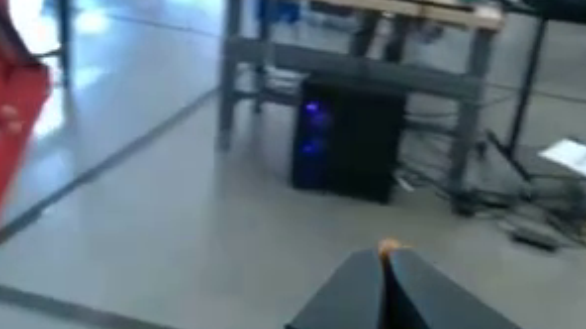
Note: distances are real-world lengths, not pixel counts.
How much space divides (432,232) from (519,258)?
354mm

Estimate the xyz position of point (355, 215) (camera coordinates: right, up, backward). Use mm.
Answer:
(263, -208, -2664)

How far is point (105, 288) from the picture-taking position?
81.28 inches

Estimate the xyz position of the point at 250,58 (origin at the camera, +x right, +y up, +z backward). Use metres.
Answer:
(-0.185, 0.477, -2.933)

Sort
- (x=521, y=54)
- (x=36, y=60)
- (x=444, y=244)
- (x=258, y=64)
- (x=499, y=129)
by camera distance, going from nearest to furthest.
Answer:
(x=36, y=60) < (x=444, y=244) < (x=258, y=64) < (x=499, y=129) < (x=521, y=54)

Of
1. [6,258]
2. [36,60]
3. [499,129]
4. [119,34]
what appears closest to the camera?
[36,60]

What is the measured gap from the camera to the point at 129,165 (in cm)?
290.9

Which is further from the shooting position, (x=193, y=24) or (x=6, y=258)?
(x=193, y=24)

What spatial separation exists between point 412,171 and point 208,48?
229.0 centimetres

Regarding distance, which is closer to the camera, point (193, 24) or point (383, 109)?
point (383, 109)

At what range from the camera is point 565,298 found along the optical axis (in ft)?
7.357

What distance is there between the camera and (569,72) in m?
4.864

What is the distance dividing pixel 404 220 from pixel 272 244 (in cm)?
61.4

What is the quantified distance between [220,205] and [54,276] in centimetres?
73.7

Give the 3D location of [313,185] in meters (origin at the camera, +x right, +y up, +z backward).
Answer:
(0.097, -0.090, -2.827)

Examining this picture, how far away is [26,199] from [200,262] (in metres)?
0.792

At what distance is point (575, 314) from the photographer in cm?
215.7

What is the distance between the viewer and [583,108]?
417.7 cm

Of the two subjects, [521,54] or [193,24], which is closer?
[521,54]

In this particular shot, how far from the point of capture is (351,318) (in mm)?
77

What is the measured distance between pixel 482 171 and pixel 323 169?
33.21 inches

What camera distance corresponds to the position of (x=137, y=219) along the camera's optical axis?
247.5cm

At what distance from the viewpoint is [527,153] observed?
320.0 centimetres
